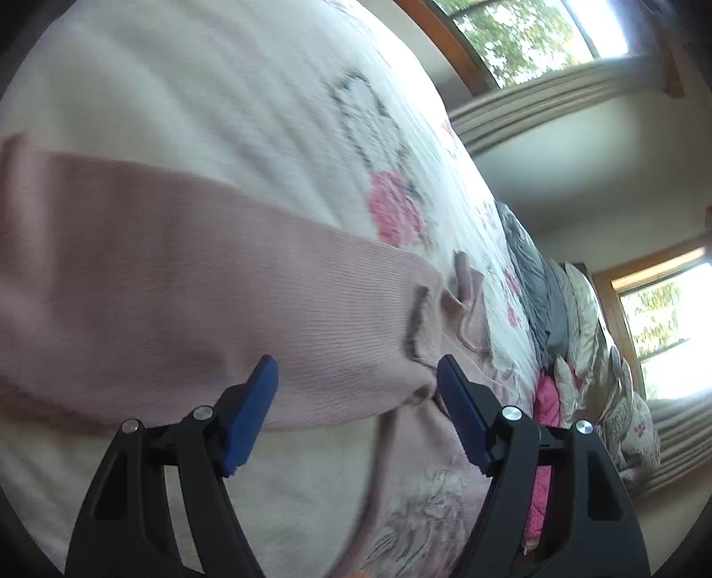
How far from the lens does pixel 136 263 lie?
9.1 centimetres

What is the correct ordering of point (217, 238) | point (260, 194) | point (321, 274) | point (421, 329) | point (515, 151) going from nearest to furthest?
point (217, 238) → point (260, 194) → point (321, 274) → point (421, 329) → point (515, 151)

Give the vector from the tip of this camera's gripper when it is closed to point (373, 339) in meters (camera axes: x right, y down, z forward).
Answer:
(0.012, 0.002, 0.077)

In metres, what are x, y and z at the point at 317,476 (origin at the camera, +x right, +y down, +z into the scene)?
(-0.026, 0.119, 0.145)

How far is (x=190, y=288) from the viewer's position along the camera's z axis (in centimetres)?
11.2

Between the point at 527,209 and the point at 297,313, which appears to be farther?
the point at 527,209

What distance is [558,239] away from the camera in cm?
180.3

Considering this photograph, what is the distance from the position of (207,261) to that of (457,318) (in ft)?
1.209

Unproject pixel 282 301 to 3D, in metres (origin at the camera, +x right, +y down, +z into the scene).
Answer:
(-0.043, 0.006, 0.153)

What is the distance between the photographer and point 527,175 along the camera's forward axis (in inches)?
61.93

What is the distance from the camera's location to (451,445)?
0.329 metres

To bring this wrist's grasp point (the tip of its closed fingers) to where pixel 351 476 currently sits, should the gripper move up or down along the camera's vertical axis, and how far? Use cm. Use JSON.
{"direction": "down", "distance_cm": 9.9}

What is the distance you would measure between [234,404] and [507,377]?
0.674 m

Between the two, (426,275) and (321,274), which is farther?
(426,275)

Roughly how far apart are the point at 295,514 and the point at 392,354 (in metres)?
0.143

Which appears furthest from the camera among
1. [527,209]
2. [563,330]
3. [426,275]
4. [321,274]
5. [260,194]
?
[527,209]

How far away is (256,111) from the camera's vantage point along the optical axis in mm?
160

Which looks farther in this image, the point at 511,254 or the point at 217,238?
the point at 511,254

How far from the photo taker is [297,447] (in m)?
0.141

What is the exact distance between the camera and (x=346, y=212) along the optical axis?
0.750 feet

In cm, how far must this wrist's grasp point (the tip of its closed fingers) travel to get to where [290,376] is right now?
4.4

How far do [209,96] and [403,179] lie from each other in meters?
0.267

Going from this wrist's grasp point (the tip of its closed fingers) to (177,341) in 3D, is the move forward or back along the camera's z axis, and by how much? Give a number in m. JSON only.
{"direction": "back", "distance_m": 0.028}

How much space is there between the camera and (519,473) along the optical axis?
0.158ft

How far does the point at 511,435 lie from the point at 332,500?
0.148 m

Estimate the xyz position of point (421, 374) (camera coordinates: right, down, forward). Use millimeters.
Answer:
(54, 71, 225)

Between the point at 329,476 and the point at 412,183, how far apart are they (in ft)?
1.167
